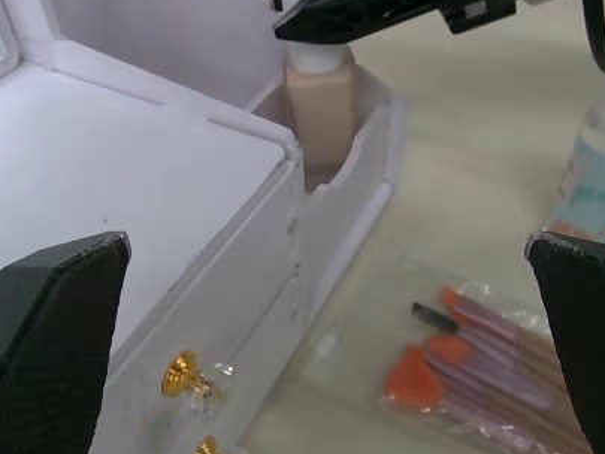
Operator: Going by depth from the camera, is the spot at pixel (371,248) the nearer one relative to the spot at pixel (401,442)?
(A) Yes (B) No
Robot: (B)
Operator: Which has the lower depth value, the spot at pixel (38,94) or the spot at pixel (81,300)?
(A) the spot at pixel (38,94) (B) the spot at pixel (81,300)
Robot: (B)
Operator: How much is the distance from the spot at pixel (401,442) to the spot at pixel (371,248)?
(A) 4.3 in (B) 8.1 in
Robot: (A)
